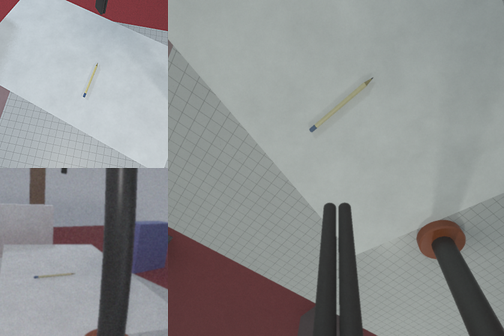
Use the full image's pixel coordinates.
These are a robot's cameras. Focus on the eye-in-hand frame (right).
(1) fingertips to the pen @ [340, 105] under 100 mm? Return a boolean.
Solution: false
